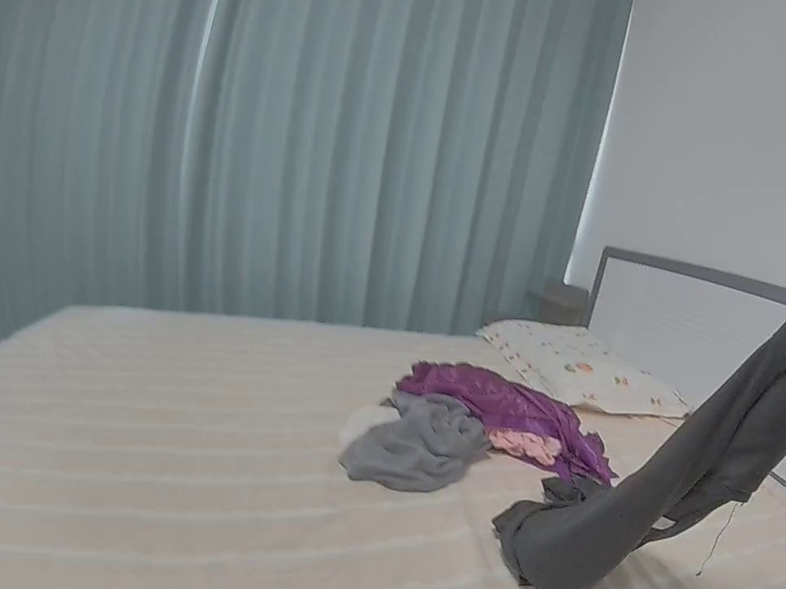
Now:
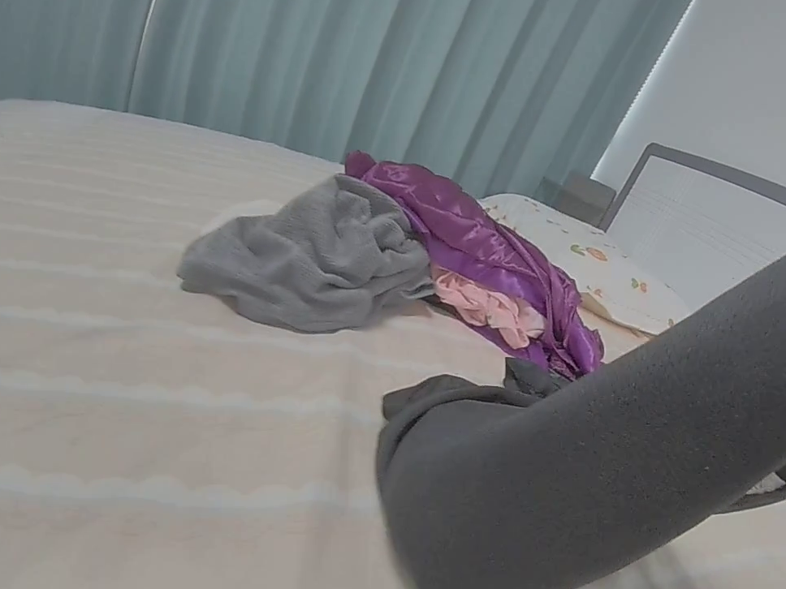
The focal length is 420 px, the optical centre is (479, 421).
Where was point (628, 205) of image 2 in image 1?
[600, 302]
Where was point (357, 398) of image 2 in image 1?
[476, 523]
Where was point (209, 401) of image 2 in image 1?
[409, 543]
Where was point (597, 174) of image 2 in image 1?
[568, 278]
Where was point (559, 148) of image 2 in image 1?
[533, 263]
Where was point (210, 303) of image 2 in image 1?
[373, 486]
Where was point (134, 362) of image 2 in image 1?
[359, 531]
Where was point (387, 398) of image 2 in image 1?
[494, 520]
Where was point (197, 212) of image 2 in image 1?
[317, 416]
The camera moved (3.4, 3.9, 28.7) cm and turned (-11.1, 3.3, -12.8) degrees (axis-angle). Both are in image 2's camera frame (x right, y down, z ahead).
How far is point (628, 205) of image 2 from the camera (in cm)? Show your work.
In image 1: (600, 302)
Lens distortion: too large to triangulate
Depth ≈ 122.5 cm
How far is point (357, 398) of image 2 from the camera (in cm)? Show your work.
In image 1: (476, 523)
Lens distortion: small
Corrected for the turn = (476, 523) rotated by (11.1, -3.3, 12.8) degrees = (439, 435)
Shift in x = 439 - 357 = 82 px
Pixels from centre = 439 - 479 = -40 px
Depth = (focal length · move right - pixels from centre · move ahead) / shift = (420 · 3.4 - (-40) · 28.7) / 82 = (1428 - (-1148)) / 82 = 2576 / 82 = 31.4 cm
